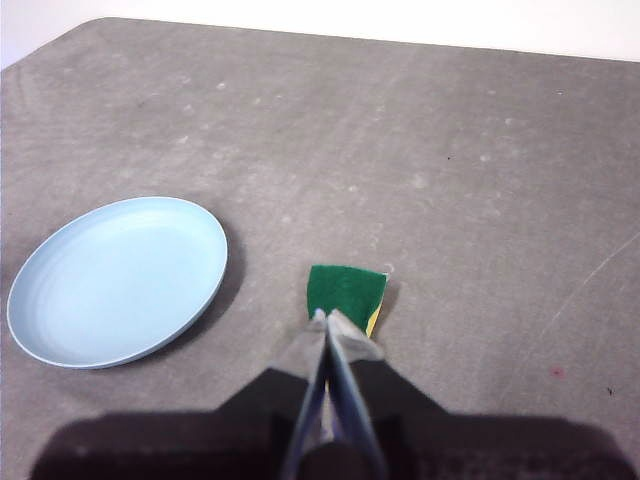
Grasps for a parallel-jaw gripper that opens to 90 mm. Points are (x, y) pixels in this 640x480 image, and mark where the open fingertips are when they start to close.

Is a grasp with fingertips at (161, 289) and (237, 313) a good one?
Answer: Yes

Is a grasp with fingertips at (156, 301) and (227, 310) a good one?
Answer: Yes

